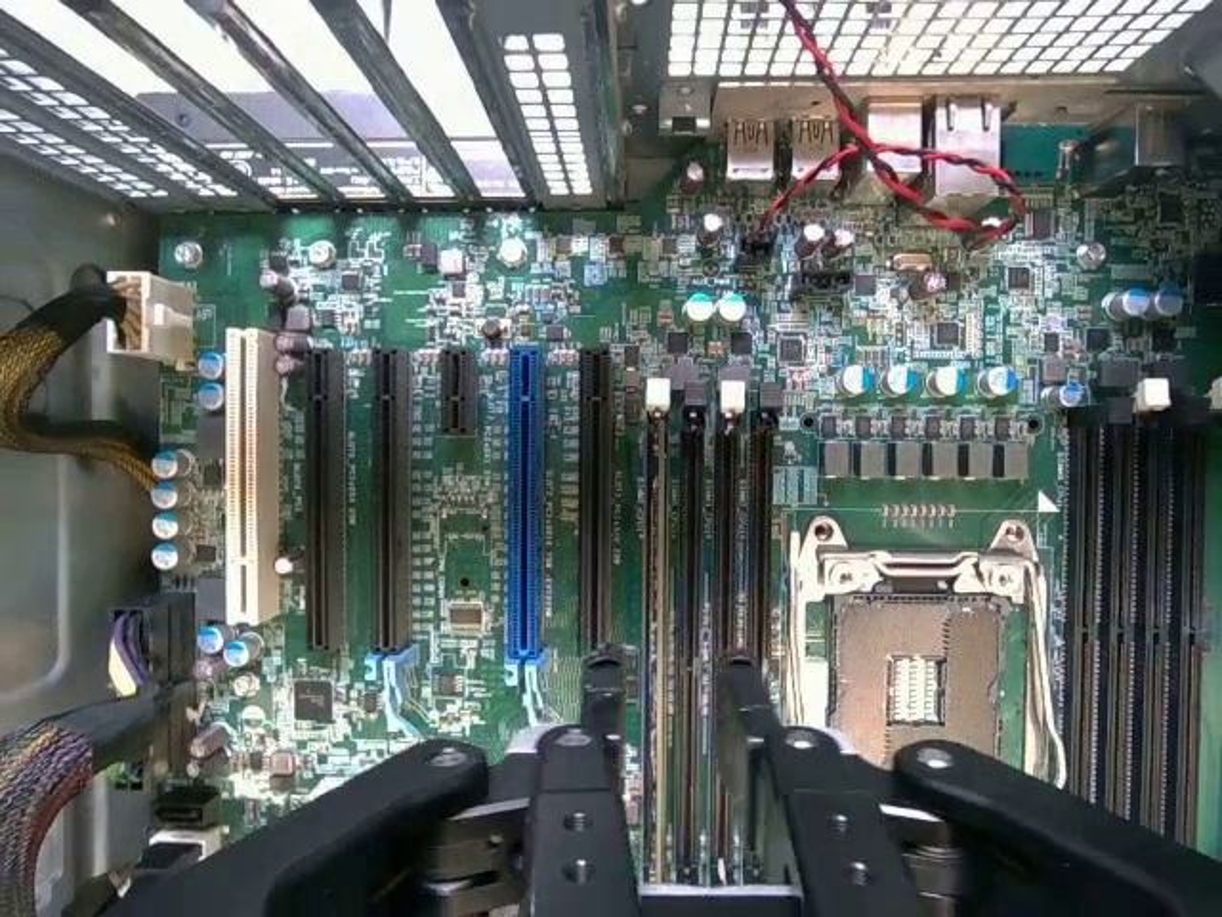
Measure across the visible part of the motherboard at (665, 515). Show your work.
Physical span: about 30.6 cm
Edge pixels: (160, 544), (1191, 486)
Span in pixels = sqrt((1191 - 160)^2 + (544 - 486)^2) = 1033 px
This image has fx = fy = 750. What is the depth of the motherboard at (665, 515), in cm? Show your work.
Depth = focal length * physical span / span in pixels = 750 * 30.6 / 1033 = 22.2 cm
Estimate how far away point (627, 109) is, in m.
0.201
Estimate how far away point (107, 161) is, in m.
0.188
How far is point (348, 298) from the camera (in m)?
0.228
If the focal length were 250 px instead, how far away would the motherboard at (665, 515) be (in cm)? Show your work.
Depth = focal length * physical span / span in pixels = 250 * 30.6 / 1033 = 7.4 cm
